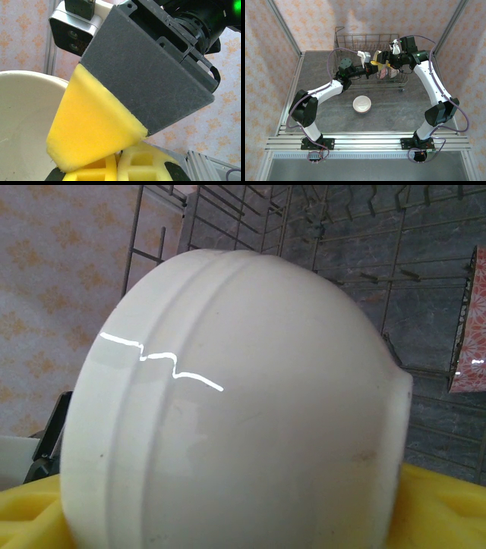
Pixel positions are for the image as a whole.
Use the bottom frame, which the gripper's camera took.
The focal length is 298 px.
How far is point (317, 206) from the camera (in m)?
0.454
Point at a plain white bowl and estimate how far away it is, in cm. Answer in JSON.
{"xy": [243, 405], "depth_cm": 5.3}
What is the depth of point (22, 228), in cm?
57.2
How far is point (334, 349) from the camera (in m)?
0.060
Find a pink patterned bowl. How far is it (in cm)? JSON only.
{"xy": [467, 329], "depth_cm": 19.3}
